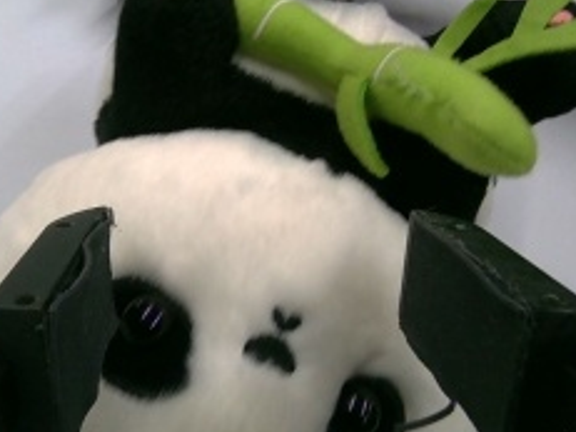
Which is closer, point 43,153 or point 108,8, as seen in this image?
point 43,153

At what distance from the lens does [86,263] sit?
79 mm

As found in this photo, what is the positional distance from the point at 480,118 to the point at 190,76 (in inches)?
2.94

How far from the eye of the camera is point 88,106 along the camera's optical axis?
0.266 metres

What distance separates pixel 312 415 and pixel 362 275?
0.030m

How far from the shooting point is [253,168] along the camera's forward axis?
4.78 inches

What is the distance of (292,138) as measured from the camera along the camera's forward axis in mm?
145

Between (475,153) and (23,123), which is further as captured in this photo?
(23,123)

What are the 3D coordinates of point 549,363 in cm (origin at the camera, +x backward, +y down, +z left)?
(-7.1, 1.8, -3.2)

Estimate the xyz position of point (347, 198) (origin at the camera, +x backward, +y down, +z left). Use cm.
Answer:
(-12.4, -0.4, -1.3)

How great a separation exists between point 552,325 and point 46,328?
62mm

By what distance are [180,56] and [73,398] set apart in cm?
9.9

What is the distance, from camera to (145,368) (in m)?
0.102

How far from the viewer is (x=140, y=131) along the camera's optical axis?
0.493ft

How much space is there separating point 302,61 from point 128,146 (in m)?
0.052

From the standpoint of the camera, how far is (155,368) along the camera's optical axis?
0.102 metres

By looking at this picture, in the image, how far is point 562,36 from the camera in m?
0.132

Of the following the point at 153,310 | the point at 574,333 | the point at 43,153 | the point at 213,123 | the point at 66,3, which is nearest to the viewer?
the point at 574,333

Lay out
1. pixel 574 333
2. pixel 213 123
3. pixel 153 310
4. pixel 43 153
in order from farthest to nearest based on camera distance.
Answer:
pixel 43 153 > pixel 213 123 > pixel 153 310 > pixel 574 333

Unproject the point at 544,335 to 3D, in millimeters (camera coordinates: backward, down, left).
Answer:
(-70, 14, -31)

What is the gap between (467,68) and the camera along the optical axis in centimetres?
13.2

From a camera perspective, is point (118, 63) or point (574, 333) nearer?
point (574, 333)

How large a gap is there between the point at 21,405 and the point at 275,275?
0.055m
